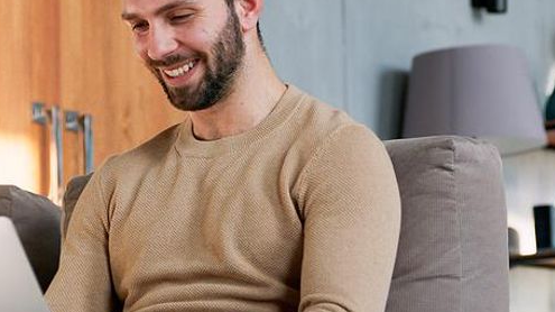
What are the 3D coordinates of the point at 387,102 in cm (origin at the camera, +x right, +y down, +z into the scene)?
(36, -18, 494)

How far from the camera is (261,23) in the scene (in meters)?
4.45

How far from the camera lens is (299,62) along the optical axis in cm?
458

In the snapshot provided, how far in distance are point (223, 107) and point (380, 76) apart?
2.79 meters

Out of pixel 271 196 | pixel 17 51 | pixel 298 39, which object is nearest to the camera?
pixel 271 196

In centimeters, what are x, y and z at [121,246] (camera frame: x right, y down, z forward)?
(-22, 13, 215)

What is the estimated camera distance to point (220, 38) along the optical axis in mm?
2150

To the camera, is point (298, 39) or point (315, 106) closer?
point (315, 106)

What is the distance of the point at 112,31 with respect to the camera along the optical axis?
3.99m

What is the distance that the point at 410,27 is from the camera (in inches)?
200

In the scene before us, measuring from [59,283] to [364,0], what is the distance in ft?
9.44

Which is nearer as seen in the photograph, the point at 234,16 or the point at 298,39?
the point at 234,16

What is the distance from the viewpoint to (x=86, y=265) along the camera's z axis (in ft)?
7.16

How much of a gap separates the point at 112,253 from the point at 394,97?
2891 millimetres

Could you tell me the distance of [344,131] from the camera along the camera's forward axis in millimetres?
2008

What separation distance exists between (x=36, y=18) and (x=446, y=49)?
1.55 m

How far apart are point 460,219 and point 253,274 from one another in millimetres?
314

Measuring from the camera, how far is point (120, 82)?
3.99m

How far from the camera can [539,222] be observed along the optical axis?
199 inches

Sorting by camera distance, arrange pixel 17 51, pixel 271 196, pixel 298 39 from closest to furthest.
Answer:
1. pixel 271 196
2. pixel 17 51
3. pixel 298 39

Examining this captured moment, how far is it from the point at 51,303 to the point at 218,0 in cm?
50

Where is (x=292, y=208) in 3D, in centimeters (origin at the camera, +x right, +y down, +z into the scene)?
(2, 7, 198)

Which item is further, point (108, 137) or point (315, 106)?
point (108, 137)
